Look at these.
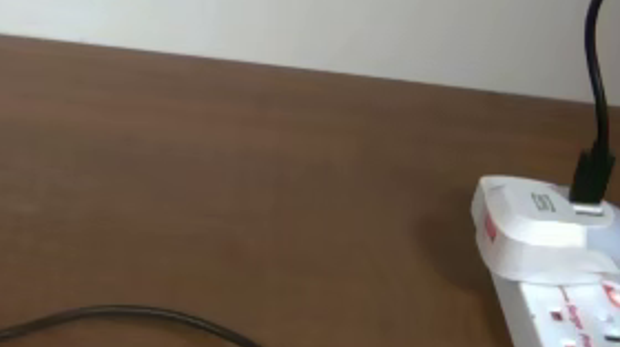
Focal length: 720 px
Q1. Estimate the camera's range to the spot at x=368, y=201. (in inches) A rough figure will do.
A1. about 18 inches

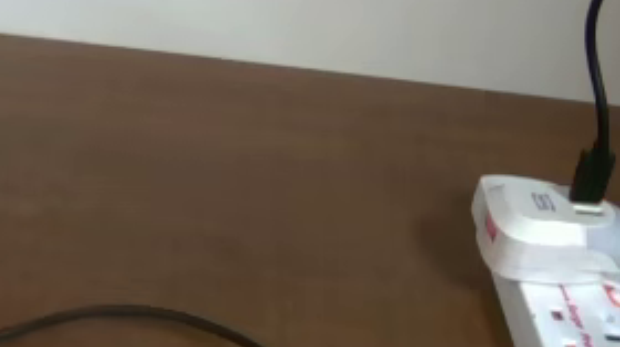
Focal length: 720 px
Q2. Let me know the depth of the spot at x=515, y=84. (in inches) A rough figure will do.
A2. about 25 inches

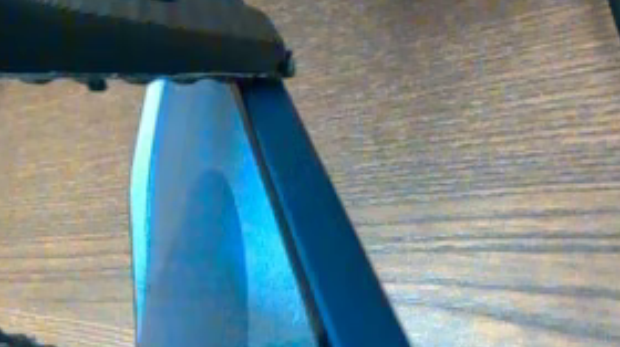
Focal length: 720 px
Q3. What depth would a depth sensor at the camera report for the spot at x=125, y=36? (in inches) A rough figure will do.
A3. about 3 inches

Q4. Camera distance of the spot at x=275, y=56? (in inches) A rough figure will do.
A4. about 4 inches

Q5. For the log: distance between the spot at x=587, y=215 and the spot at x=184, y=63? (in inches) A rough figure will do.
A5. about 5 inches

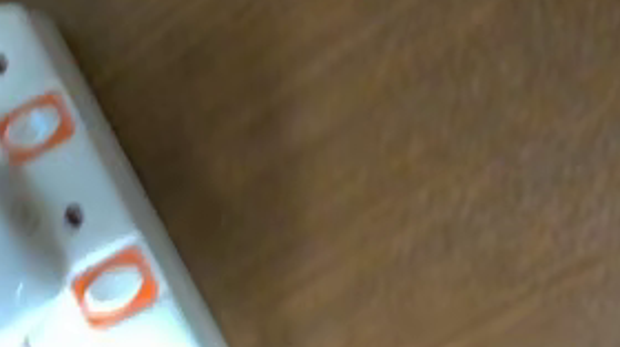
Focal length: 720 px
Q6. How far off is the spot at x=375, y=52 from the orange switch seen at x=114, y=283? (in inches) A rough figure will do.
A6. about 4 inches

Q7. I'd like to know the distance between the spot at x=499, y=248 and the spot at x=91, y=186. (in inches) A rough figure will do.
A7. about 4 inches

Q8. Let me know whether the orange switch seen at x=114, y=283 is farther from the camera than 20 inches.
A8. no

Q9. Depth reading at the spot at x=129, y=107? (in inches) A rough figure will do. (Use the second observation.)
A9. about 21 inches

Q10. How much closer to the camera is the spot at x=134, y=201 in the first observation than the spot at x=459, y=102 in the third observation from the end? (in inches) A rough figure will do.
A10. 8 inches

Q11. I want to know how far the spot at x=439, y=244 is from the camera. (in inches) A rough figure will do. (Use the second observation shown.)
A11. about 17 inches

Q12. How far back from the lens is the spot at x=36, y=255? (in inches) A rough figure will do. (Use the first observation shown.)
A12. about 14 inches

